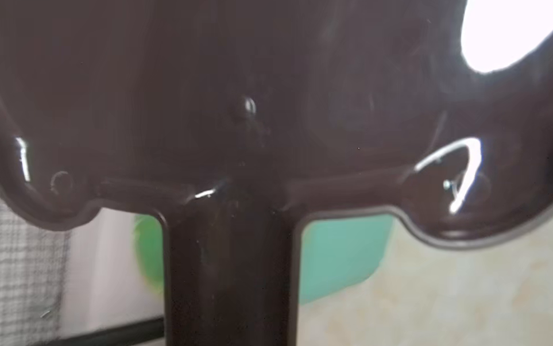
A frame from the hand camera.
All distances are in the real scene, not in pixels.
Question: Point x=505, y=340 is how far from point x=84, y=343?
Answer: Approx. 58.2 cm

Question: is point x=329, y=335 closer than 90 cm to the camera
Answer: Yes

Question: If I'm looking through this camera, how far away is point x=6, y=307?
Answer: Approx. 49.4 cm

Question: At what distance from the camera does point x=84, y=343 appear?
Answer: Approx. 57.3 cm

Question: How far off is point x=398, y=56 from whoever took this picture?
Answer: Approx. 8.0 cm

